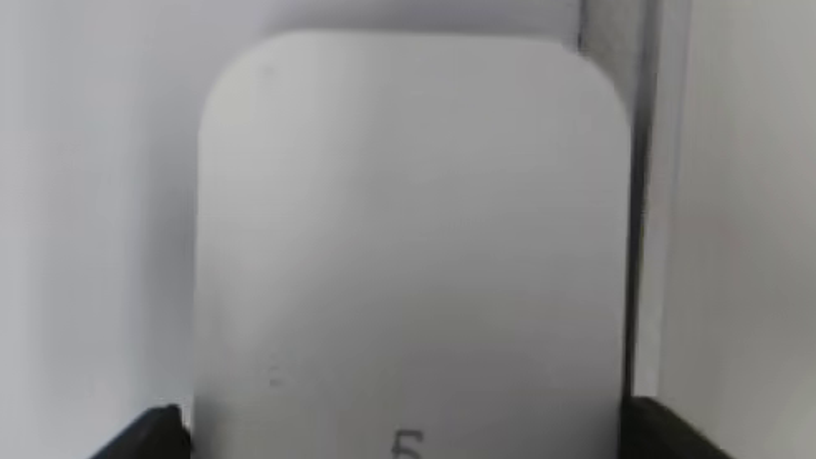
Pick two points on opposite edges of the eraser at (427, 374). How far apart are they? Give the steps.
Actual size ≈ 5.7 cm
Endpoints: (197, 370), (619, 378)
Size in pixels = √((619 − 197)² + (378 − 370)²) = 422 px
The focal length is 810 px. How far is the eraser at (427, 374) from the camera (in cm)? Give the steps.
Distance = focal length × actual size / size in pixels = 810 × 5.7 / 422 = 10.9 cm
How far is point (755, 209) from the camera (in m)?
0.149
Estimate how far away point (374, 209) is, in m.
0.107
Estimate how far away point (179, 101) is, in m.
0.148
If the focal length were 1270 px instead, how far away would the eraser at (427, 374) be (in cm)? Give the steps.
Distance = focal length × actual size / size in pixels = 1270 × 5.7 / 422 = 17.2 cm
